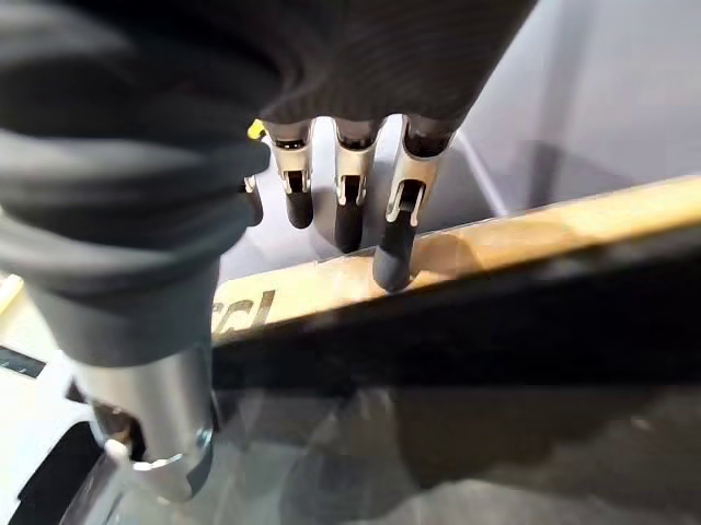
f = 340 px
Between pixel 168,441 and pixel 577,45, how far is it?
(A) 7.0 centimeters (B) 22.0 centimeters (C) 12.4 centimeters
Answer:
(B)
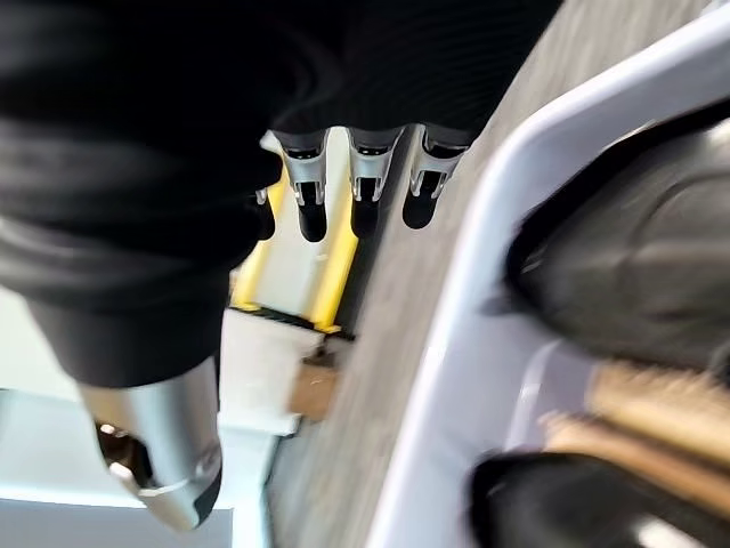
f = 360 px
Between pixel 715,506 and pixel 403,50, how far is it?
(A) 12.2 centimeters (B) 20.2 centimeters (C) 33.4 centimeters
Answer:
(B)
